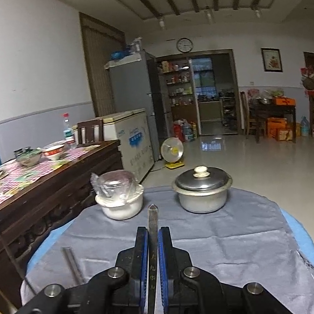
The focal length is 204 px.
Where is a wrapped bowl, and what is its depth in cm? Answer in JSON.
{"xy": [119, 197], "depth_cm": 69.3}
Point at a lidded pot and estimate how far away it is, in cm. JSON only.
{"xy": [202, 191], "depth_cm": 64.9}
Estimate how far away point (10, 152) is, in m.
1.440
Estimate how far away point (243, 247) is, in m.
0.496
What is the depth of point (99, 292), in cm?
6.8
